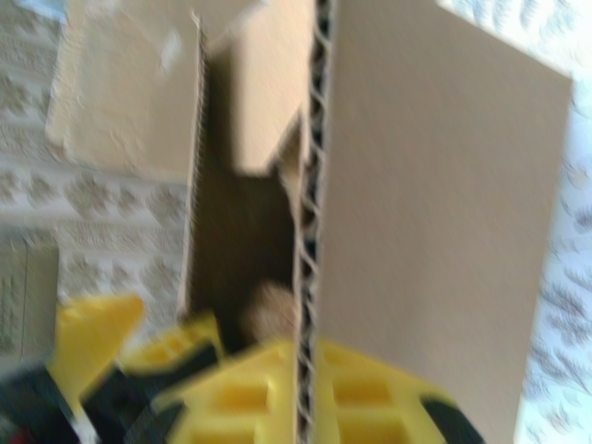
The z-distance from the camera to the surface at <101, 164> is 351 mm.
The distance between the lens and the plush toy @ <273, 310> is 180 mm.
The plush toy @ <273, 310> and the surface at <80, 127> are 277 mm apart.
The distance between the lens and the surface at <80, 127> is 332 mm.
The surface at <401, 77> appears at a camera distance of 123 mm.
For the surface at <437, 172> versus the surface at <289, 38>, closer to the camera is the surface at <289, 38>.
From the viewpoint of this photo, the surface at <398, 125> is 123 mm away.
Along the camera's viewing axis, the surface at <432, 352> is 147 mm out.
